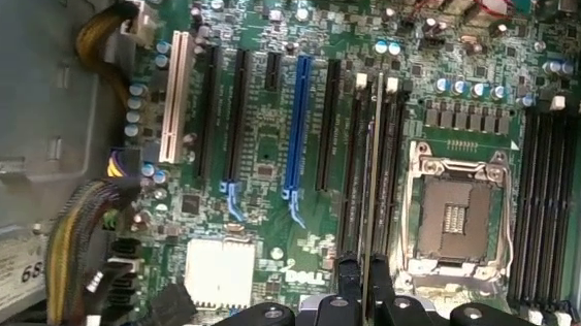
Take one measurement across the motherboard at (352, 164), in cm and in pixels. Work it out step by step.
Physical span: about 30.5 cm
Endpoints: (108, 167), (566, 163)
Span in pixels = sqrt((566 - 108)^2 + (167 - 163)^2) = 458 px
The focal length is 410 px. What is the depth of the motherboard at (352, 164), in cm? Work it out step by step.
Depth = focal length * physical span / span in pixels = 410 * 30.5 / 458 = 27.3 cm
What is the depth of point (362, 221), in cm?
27.5
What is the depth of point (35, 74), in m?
0.192
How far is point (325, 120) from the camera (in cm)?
27.1
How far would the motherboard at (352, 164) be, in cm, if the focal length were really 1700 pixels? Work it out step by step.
Depth = focal length * physical span / span in pixels = 1700 * 30.5 / 458 = 113.2 cm
